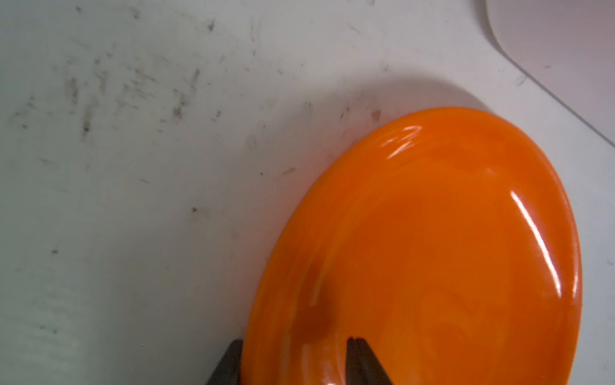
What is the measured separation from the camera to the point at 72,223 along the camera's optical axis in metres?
0.077

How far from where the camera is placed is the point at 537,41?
107mm

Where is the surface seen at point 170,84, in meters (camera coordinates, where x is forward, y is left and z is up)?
(0.083, 0.038, 0.028)

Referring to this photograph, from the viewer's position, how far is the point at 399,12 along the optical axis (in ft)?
0.355

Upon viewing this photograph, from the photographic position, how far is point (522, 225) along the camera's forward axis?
0.435ft

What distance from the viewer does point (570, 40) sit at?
9.9 centimetres

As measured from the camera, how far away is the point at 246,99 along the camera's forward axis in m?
0.091

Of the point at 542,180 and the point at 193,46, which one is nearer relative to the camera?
the point at 193,46

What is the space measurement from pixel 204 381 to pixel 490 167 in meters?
0.124

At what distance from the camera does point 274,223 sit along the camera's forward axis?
3.87 inches

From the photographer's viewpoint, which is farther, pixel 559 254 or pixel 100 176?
pixel 559 254

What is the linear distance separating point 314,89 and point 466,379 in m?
0.126

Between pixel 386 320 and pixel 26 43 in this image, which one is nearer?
pixel 26 43

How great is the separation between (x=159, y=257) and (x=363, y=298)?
0.067m

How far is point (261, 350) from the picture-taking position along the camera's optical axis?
8.4 cm

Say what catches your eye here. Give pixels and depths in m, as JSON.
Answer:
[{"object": "orange plate", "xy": [435, 267], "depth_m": 0.117}]

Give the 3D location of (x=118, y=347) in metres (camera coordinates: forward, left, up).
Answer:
(0.084, 0.053, -0.040)
